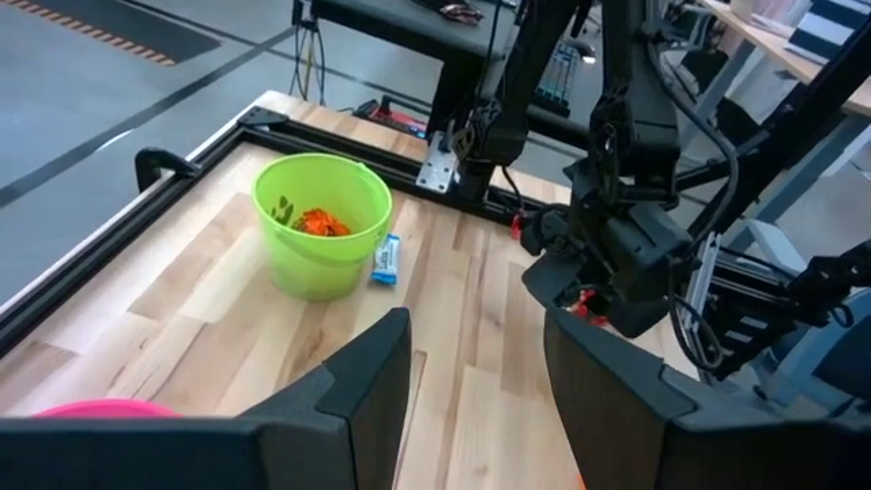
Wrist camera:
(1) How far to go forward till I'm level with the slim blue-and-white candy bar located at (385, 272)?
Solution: 40.9 centimetres
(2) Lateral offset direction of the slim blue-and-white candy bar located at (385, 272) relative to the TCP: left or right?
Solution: left
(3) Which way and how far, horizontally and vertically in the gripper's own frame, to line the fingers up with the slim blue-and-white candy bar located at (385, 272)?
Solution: 7.8 centimetres left, 16.0 centimetres down
